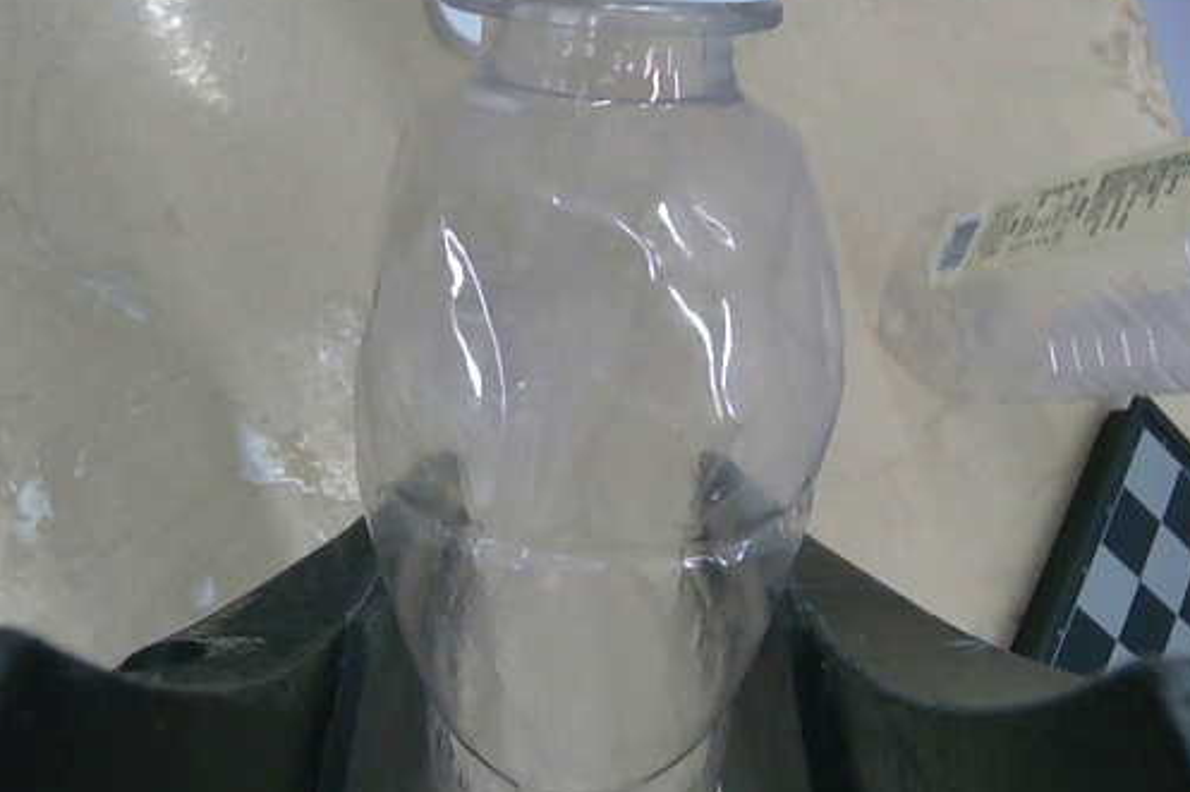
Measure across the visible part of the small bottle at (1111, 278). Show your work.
Physical size ≈ 9.2 cm
Edge pixels: (1105, 165), (1119, 395)
Size in the image = sqrt((1119 - 1105)^2 + (395 - 165)^2) = 230 px
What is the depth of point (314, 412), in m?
0.333
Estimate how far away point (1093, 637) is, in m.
0.465
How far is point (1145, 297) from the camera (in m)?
0.334
